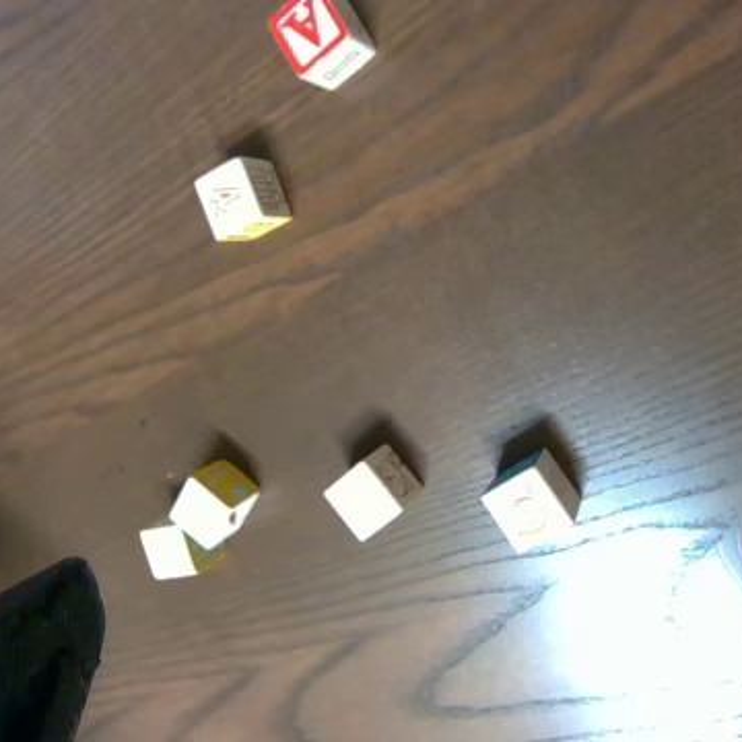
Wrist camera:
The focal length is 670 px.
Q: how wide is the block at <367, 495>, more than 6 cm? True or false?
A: false
